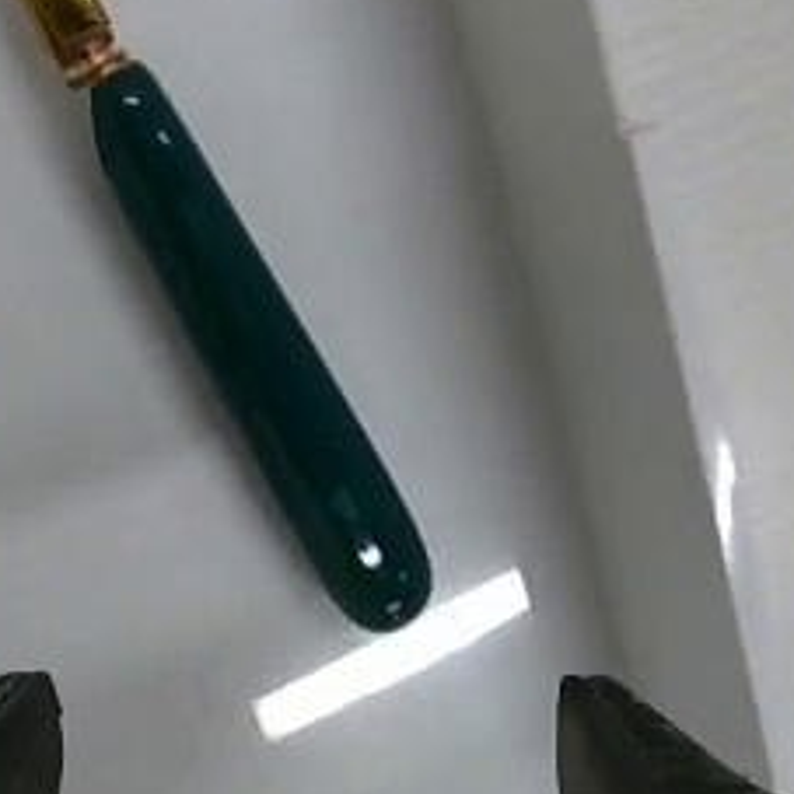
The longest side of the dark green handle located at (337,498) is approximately 7.9 cm.
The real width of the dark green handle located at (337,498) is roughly 1.3 cm.
